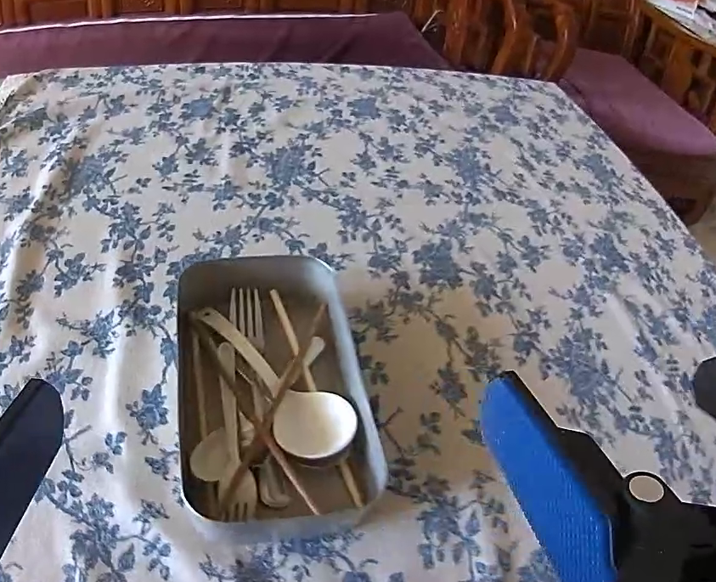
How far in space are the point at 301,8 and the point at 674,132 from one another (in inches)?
41.66

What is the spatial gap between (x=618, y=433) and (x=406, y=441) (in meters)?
0.196

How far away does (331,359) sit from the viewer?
41.5cm

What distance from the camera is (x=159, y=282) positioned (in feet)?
1.435

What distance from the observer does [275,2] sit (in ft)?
4.105

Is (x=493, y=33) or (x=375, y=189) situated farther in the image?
(x=493, y=33)

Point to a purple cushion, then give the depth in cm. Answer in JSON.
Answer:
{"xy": [105, 48], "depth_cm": 99.8}

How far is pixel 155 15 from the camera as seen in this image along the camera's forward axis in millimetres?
1167

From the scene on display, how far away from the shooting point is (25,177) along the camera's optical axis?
49.9cm

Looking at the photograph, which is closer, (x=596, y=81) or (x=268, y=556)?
(x=268, y=556)

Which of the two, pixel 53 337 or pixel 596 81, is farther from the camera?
pixel 596 81

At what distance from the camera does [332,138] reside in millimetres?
639

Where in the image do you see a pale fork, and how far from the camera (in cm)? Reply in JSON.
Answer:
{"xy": [247, 315], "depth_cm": 41.3}

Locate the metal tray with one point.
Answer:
[190,387]

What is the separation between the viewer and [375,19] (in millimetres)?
1265

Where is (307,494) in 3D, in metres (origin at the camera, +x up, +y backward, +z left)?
(-0.136, -0.328, 0.029)

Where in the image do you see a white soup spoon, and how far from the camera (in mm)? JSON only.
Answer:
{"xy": [318, 421], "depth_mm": 352}

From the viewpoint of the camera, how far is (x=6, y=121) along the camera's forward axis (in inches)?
22.48

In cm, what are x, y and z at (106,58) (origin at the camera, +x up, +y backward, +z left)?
(50.8, -96.6, 54.2)

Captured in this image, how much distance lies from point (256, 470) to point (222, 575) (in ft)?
0.248

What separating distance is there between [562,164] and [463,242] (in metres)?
0.271

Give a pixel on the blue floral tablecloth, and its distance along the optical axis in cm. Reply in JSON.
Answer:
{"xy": [445, 200], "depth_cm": 58.6}
